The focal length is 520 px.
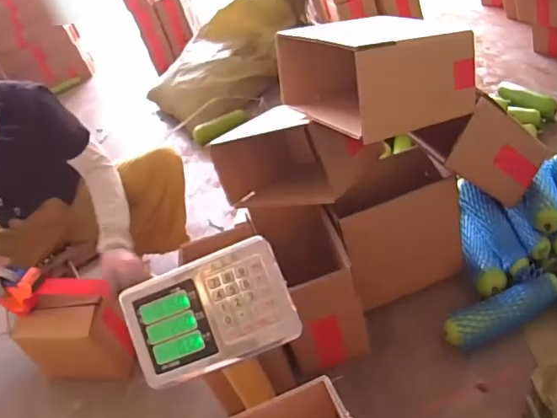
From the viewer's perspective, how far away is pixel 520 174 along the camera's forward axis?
94.0 centimetres

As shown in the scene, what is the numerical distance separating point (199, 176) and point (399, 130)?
3.252 feet

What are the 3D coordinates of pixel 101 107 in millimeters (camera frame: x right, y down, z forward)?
(-878, -518, 2469)

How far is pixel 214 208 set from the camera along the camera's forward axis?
149.6 centimetres

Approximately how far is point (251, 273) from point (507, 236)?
1.881ft

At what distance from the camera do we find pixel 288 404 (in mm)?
589

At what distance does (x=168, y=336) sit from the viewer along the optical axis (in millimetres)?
704

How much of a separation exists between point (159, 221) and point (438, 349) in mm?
660

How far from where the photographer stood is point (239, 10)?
74.22 inches

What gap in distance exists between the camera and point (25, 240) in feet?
3.797

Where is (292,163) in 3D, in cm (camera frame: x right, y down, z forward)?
(3.4, -10.6, 122.4)

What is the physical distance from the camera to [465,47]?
77.8 cm

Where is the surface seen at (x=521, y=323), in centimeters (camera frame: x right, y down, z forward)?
(45.6, 20.1, 86.6)

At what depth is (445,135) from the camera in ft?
3.211

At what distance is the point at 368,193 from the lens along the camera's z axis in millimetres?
955
